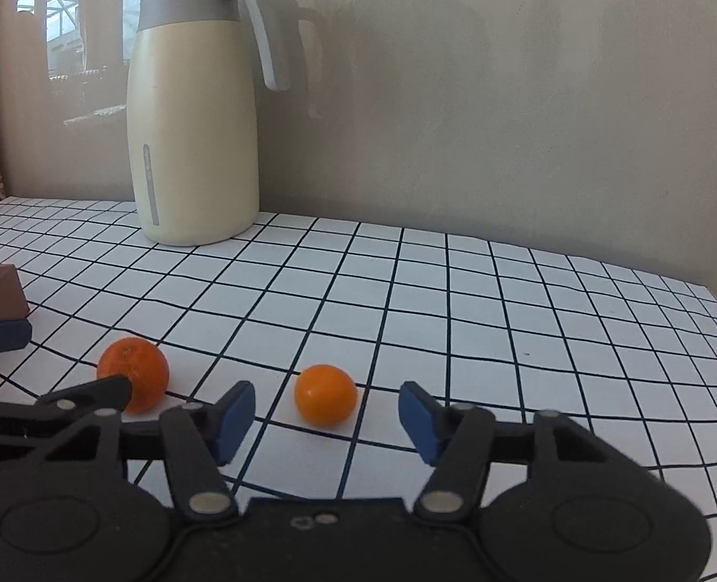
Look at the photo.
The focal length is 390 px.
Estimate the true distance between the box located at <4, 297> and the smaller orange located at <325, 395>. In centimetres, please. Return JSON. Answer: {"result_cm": 25.6}
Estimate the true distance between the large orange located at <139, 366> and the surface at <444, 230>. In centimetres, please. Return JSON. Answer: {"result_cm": 34.7}
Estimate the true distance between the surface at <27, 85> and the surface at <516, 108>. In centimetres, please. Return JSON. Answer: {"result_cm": 72.8}
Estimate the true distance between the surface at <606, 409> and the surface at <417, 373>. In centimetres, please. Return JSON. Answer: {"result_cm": 12.9}
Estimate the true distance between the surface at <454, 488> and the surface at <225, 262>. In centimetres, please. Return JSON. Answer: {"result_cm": 30.5}
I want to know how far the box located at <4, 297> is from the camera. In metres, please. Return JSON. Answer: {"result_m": 0.209}
